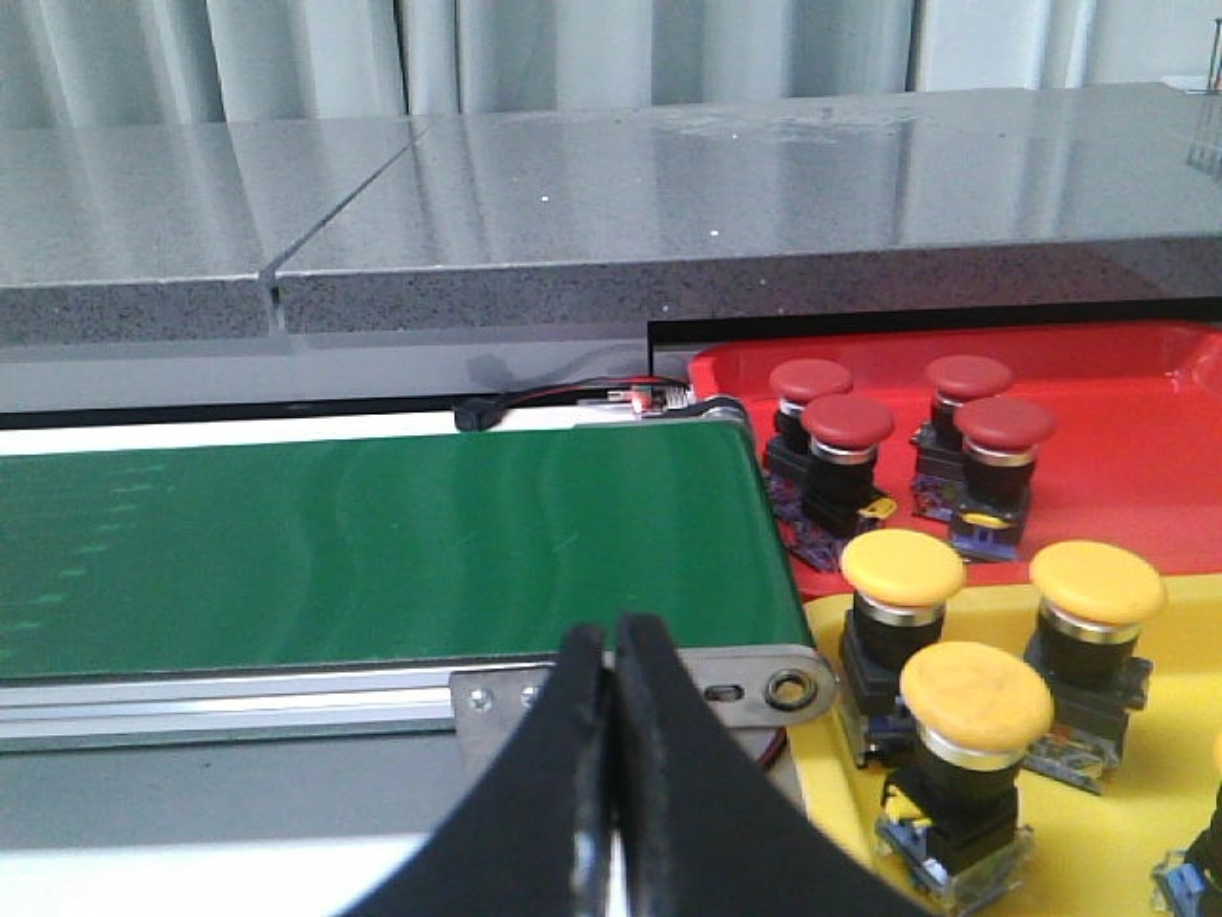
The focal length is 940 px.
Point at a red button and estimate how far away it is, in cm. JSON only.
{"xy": [846, 421], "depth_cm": 39.4}
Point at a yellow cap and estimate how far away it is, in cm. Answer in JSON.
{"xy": [892, 564], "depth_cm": 30.3}
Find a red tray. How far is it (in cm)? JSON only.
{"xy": [1131, 463], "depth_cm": 49.7}
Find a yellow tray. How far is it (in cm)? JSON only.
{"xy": [1100, 845], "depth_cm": 29.4}
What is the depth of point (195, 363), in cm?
59.3
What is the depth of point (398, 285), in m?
0.552
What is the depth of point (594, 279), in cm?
55.0
